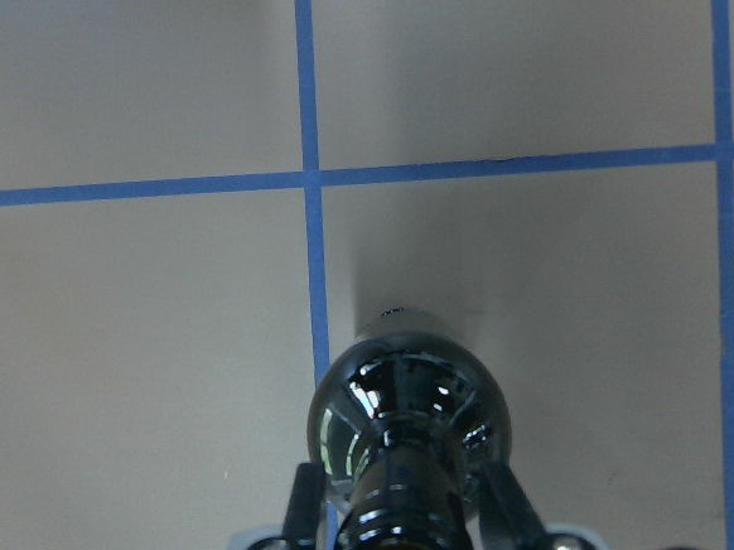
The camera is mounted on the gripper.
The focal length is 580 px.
estimated depth of pixel (148, 479):
14.4 inches.
pixel (220, 174) camera range:
14.0 inches.
lens-to-pixel (687, 76) distance:
13.3 inches.
pixel (160, 379) camera depth:
14.3 inches.
